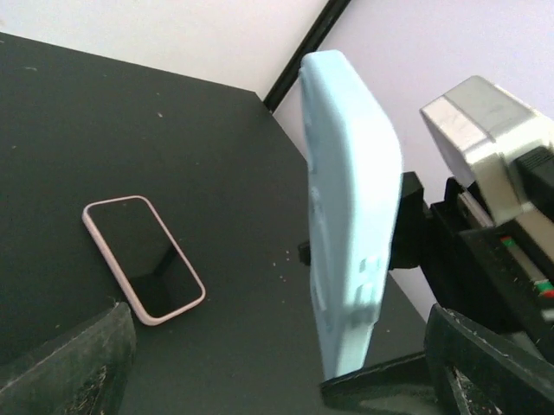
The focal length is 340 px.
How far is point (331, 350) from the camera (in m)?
0.132
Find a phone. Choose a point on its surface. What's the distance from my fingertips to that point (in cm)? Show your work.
Where the fingertips would meet: at (280, 327), depth ≈ 9.6 cm
Phone: at (157, 277), depth ≈ 35.4 cm
Ahead = object depth − fingertip depth = 35.4 − 9.6 = 25.8 cm
Right of the fingertips ≈ -12.7 cm
Down from the fingertips ≈ 3.7 cm
Total distance = √(ahead² + right² + down²) = √(25.8² + (-12.7)² + 3.7²) = 29.0 cm
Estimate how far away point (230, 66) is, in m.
0.734
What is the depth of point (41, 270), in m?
0.304
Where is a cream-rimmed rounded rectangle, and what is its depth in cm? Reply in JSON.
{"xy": [144, 317], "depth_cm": 32.0}
